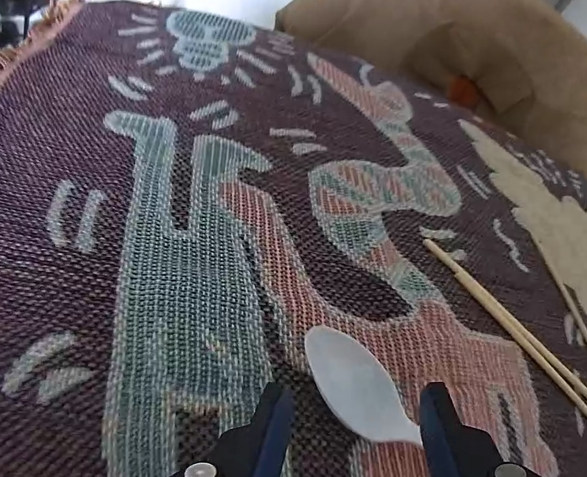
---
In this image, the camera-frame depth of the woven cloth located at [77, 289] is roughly 14.7cm.
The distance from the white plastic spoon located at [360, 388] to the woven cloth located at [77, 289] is 11.7cm.
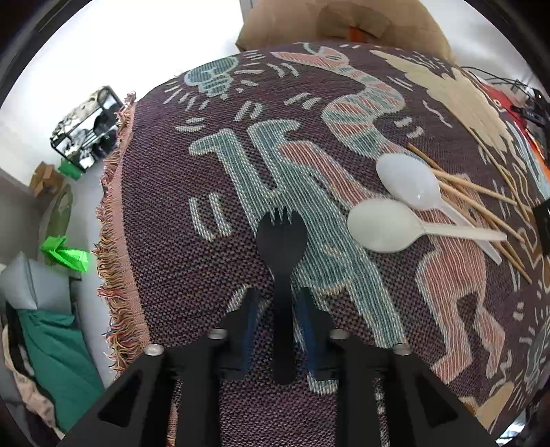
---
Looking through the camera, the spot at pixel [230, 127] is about 16.8cm away.
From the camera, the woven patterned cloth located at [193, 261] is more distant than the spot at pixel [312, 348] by 6.0cm.
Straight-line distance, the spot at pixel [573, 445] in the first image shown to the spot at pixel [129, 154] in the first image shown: 28.9cm.
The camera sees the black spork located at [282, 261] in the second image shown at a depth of 12.5cm.
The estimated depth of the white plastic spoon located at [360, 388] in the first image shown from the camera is 15.4cm.
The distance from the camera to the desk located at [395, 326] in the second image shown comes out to 11.4cm.
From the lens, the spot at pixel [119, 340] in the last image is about 11.8cm away.
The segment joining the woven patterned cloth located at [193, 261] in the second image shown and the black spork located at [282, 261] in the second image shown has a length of 6.1cm.
